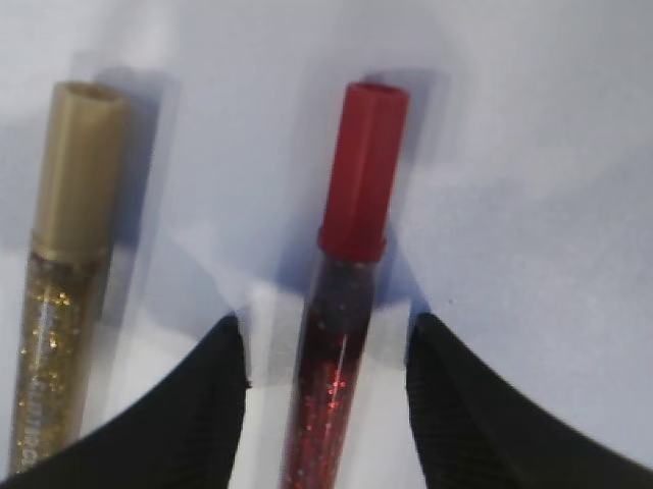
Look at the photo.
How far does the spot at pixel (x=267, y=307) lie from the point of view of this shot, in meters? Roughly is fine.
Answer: 0.12 m
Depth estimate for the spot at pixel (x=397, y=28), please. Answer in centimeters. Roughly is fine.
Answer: 9 cm
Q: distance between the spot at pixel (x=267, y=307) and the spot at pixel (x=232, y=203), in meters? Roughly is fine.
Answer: 0.03 m
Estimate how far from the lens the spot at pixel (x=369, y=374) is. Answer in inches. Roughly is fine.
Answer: 5 in
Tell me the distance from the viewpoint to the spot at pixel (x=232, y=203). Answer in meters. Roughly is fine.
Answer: 0.10 m
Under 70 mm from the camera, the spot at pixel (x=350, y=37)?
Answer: no
